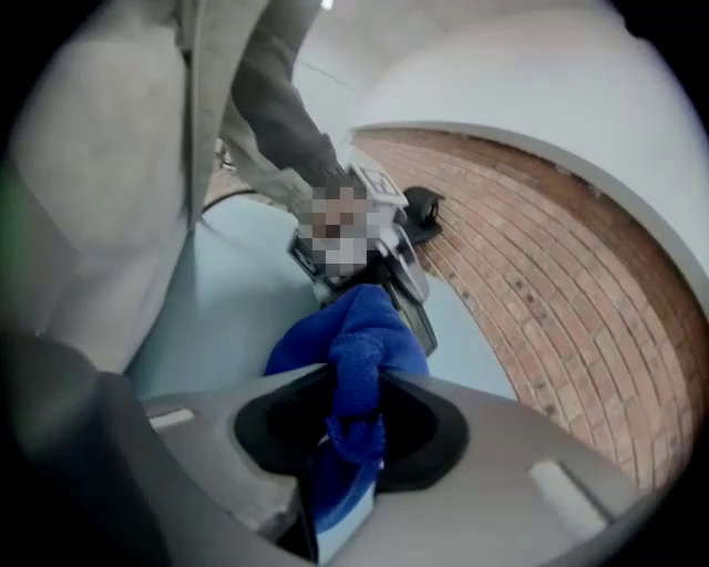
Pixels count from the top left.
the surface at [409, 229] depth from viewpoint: 27.6 in
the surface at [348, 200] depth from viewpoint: 6.1 in
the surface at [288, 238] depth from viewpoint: 11.0 in
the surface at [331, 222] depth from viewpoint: 6.2 in
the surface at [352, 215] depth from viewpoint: 6.3 in
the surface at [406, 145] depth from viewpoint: 45.7 in
